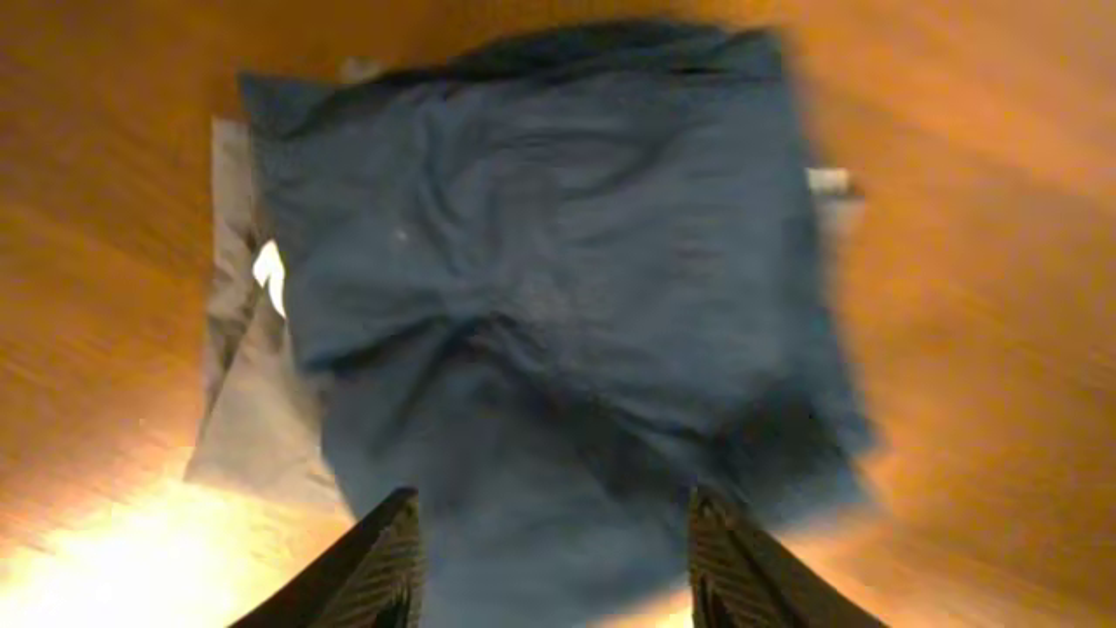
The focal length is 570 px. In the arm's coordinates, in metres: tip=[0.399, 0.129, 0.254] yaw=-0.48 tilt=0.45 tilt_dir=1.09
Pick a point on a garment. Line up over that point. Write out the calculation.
Garment: pixel (536, 199)
Where the gripper would land: (557, 387)
Error right in the image ≈ -0.010 m
Error up in the image ≈ 0.080 m
Image right, in the arm's axes = (cos(yaw), sin(yaw)) = (cos(-0.48), sin(-0.48)) = (0.887, -0.462)
Image up, in the arm's axes = (-sin(yaw), cos(yaw)) = (0.462, 0.887)
Move = error right * image right + error up * image up = -0.010 * (0.887, -0.462) + 0.080 * (0.462, 0.887) = (0.028, 0.076) m
Target = tip + move = (0.399, 0.129) + (0.028, 0.076) = (0.427, 0.205) m
Length of the move = sqrt(0.028^2 + 0.076^2) = 0.081 m
Lined up to begin with (within 0.02 m)? 0.081 >= 0.02, so no
